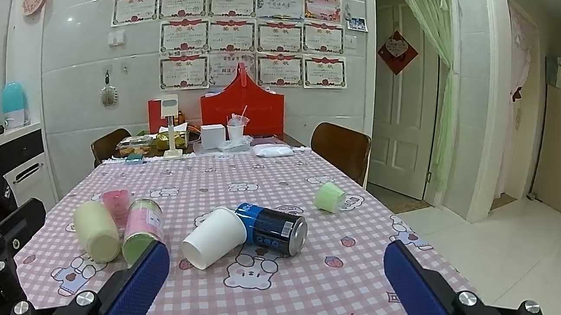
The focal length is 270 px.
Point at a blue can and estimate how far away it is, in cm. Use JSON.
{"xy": [282, 232], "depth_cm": 39.2}
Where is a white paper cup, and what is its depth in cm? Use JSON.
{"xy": [220, 232], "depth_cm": 38.7}
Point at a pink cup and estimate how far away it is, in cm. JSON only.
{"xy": [117, 201], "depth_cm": 45.2}
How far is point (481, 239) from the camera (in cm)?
157.0
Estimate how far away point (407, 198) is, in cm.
235.3
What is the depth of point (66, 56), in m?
1.11
